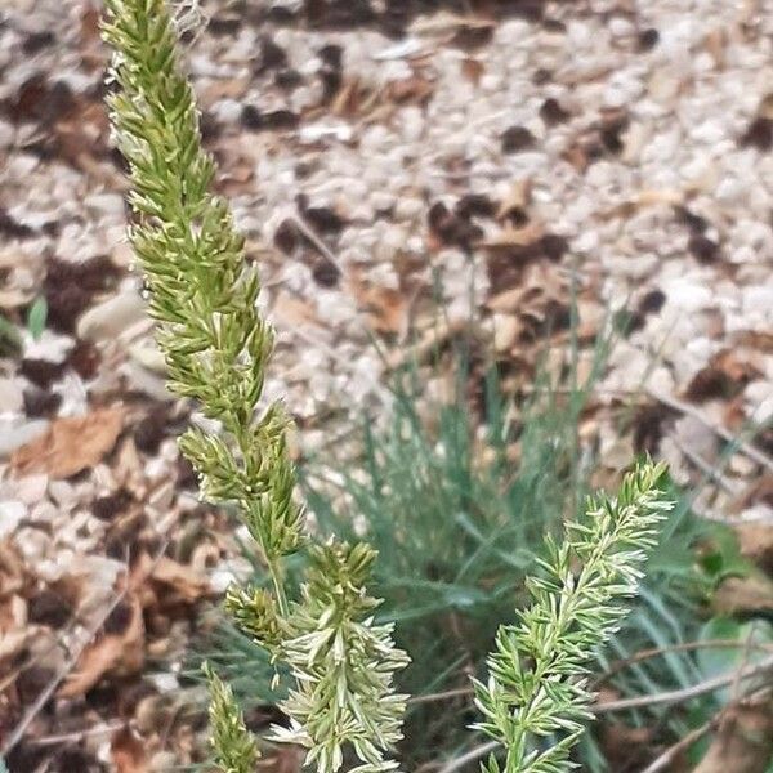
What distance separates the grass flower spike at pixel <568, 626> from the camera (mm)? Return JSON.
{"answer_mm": 472}
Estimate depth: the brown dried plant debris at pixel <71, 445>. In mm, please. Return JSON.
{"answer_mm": 824}
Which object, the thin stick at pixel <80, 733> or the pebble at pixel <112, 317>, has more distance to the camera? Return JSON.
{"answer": "pebble"}
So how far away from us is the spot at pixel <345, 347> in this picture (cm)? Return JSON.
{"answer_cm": 86.8}
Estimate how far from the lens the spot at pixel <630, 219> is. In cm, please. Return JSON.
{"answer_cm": 91.2}
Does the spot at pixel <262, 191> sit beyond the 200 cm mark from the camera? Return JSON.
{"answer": false}
